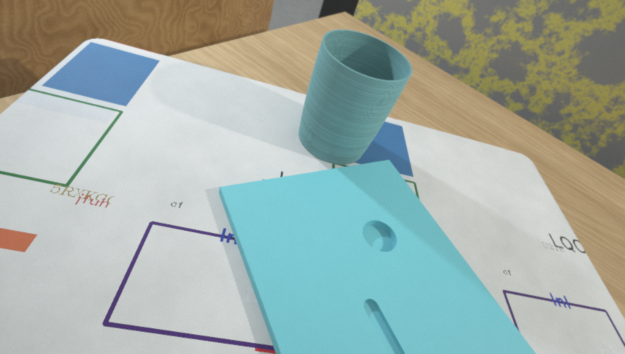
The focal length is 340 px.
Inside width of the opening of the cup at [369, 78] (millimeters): 82 mm
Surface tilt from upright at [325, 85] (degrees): 1°
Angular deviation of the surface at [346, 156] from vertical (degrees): 6°
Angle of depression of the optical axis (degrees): 44°
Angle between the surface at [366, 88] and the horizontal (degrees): 90°
